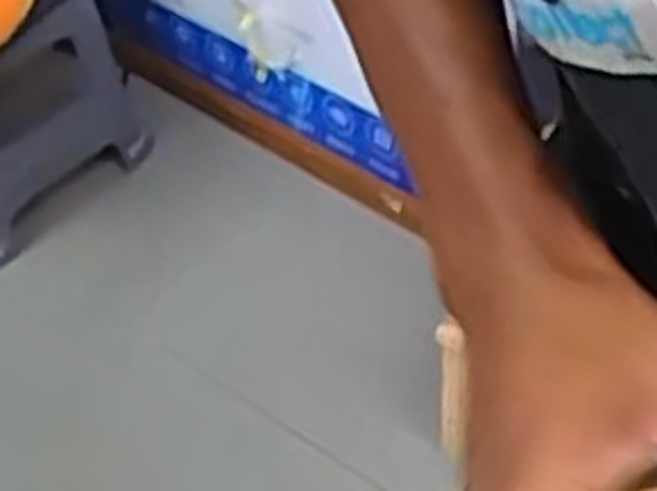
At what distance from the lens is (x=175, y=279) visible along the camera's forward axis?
7.570 feet

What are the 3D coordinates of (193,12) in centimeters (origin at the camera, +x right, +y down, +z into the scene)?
(-21.6, -37.4, 220.8)

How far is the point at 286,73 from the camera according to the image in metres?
2.09

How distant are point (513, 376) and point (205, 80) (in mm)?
1991

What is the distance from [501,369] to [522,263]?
0.109 feet

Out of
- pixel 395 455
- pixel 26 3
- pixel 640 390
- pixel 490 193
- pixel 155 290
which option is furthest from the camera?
pixel 155 290

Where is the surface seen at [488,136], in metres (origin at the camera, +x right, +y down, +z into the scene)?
(0.049, -0.033, 0.412)

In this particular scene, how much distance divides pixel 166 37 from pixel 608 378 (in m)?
2.01

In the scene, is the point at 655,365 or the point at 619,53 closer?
the point at 619,53

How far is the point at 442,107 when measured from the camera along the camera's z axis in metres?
0.43

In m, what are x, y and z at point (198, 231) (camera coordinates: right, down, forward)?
(-0.223, -0.023, 2.331)

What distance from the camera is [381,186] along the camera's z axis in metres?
2.12

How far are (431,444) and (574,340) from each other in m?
1.26

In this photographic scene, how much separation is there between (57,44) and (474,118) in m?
1.77

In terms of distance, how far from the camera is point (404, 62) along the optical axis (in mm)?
448

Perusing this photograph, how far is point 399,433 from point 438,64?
1.25m

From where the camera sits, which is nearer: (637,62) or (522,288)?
(637,62)

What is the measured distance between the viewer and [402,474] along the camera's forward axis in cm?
158.2

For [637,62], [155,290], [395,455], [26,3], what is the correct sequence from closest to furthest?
1. [637,62]
2. [395,455]
3. [26,3]
4. [155,290]

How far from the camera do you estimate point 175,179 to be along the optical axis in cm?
231.8

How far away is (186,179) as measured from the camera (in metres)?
2.33

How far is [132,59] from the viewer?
224.1cm

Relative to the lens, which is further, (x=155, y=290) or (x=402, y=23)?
(x=155, y=290)
